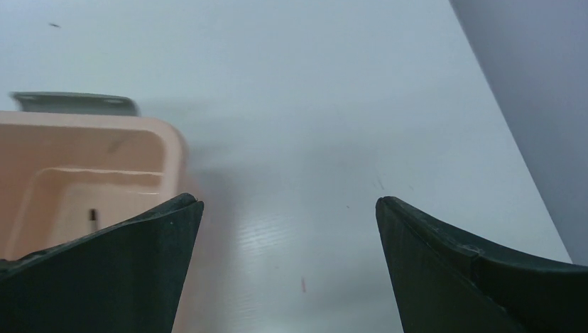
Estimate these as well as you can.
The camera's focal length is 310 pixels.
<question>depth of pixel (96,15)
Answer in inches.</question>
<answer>I'd say 17.7 in.</answer>
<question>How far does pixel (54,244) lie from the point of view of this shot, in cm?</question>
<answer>Close to 33.4 cm.</answer>
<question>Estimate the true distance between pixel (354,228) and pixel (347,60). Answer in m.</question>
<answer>Close to 0.231 m.</answer>
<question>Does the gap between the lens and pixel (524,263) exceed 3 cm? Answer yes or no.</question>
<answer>Yes.</answer>
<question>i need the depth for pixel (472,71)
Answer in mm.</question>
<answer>Depth: 422 mm.</answer>
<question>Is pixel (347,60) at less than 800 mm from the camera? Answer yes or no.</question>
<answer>Yes.</answer>
